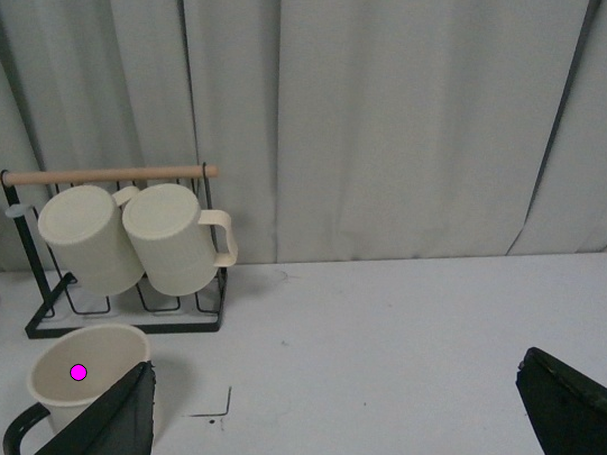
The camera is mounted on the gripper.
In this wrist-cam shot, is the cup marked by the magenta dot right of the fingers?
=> No.
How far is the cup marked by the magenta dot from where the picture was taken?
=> It's about 39.8 cm away.
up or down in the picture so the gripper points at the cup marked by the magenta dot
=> Should be down.
